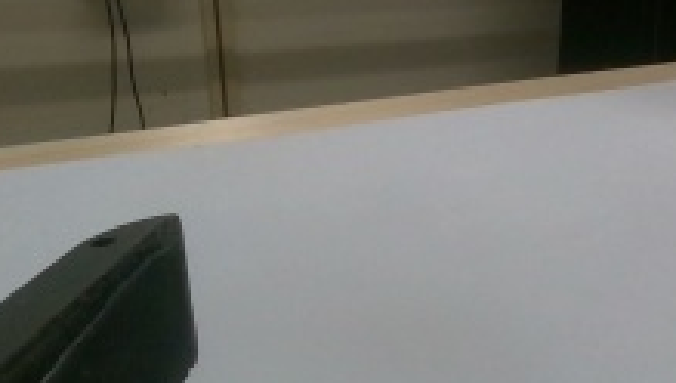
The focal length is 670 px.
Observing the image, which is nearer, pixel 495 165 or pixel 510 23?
pixel 495 165

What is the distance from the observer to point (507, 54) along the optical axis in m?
1.825

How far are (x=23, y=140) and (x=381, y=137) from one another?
118.0cm

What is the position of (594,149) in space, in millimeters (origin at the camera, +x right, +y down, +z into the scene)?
(170, -28, 425)

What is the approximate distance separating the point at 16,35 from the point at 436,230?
1.231 metres

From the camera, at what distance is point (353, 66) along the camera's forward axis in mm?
1672

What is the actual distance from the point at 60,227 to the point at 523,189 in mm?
241

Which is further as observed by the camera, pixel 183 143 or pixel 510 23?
pixel 510 23

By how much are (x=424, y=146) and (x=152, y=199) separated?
0.167m

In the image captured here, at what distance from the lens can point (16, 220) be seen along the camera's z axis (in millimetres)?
350

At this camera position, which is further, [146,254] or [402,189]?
[402,189]

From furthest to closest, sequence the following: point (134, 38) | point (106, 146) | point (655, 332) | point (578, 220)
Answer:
1. point (134, 38)
2. point (106, 146)
3. point (578, 220)
4. point (655, 332)

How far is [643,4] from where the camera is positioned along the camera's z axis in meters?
1.406

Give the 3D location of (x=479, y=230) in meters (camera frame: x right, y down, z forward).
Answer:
(0.073, 0.020, 0.336)

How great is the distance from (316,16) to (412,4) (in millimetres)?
252

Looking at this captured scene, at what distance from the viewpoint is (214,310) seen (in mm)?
284

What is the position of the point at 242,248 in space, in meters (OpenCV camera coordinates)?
(-0.043, 0.027, 0.325)

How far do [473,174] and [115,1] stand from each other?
45.92 inches

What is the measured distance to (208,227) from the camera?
0.343 meters

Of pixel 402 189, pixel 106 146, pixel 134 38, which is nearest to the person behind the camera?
pixel 402 189

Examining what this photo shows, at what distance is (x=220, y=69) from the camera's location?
1539mm

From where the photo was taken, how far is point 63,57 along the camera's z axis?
4.558ft

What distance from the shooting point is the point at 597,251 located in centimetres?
31.5
